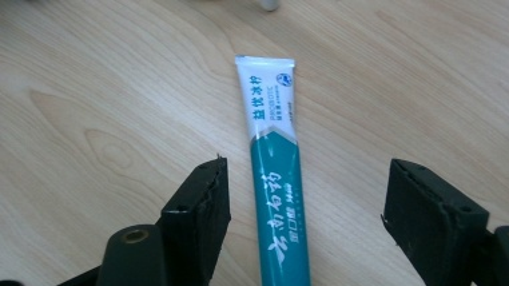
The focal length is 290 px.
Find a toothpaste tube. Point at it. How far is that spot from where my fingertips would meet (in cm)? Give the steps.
Where the fingertips would meet: at (305, 177), depth: about 11.2 cm
Toothpaste tube: at (266, 72), depth: about 21.6 cm
Forward = object depth - fingertip depth = 21.6 - 11.2 = 10.4 cm
Right of the fingertips: about -2.1 cm
Down from the fingertips: about -7.1 cm
Straight-line distance = sqrt(forward^2 + right^2 + down^2) = sqrt(10.4^2 + (-2.1)^2 + (-7.1)^2) = 12.8 cm
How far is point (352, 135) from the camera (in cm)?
21.9
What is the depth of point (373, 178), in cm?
21.0
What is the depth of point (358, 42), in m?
0.24
